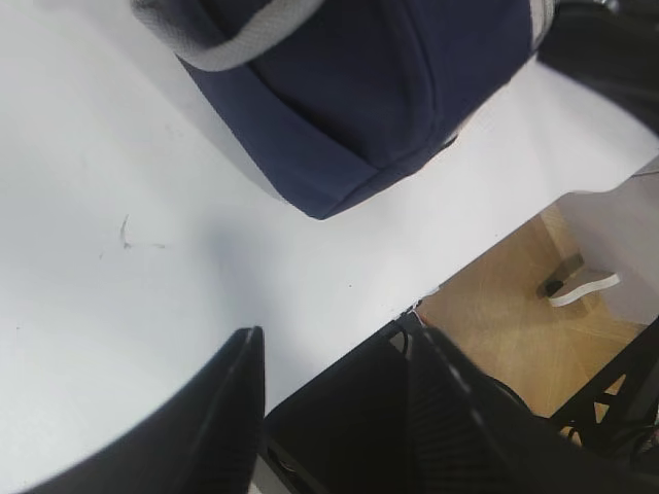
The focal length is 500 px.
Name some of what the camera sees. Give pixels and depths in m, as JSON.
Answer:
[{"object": "wooden floor", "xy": [535, 319], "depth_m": 1.363}]

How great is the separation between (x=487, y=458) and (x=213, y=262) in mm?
295

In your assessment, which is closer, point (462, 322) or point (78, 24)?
point (78, 24)

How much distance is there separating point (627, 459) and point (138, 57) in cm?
57.9

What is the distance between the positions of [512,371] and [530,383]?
72 millimetres

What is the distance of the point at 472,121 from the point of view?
420mm

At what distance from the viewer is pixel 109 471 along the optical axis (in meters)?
0.065

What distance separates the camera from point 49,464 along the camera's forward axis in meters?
0.312

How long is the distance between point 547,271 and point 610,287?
15.7cm

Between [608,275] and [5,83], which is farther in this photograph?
[608,275]

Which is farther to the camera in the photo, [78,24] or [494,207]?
[494,207]

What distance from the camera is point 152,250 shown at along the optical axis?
0.333 meters

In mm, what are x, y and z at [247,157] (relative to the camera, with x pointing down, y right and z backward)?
(-50, -57, -353)

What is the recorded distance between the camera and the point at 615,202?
1.127m

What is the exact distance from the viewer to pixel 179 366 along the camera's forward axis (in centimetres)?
33.8

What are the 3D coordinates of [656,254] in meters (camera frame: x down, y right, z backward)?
(0.054, 0.713, -1.114)

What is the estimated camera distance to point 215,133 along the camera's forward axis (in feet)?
1.135

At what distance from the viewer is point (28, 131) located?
0.309 m
